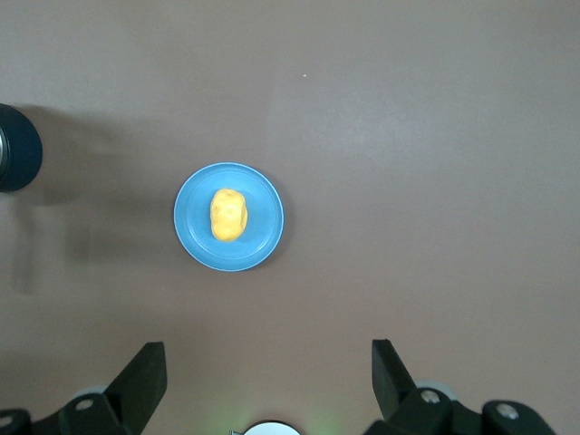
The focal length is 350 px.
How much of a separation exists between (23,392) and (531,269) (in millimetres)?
1044

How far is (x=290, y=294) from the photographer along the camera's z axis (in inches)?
26.42

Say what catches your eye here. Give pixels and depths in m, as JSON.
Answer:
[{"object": "light-blue plate", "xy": [263, 236], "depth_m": 0.646}, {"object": "yellow-orange potato", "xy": [228, 215], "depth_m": 0.593}]

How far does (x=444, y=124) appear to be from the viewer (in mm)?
613

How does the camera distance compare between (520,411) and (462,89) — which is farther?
(462,89)

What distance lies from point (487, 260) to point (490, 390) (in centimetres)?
26.8

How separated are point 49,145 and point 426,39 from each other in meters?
0.699

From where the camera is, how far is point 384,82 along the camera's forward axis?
605mm

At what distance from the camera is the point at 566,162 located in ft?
2.020

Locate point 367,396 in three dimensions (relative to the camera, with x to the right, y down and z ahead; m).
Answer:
(0.151, 0.357, 0.701)

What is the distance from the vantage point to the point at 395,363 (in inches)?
4.92

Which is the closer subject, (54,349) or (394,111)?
(394,111)

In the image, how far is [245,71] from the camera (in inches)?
23.98

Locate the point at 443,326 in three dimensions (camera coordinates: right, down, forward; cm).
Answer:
(29.2, 20.8, 67.2)

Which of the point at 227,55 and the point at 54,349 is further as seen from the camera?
the point at 54,349

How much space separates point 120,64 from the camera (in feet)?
2.014

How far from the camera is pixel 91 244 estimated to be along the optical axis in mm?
668

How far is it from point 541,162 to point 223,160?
1.863 ft
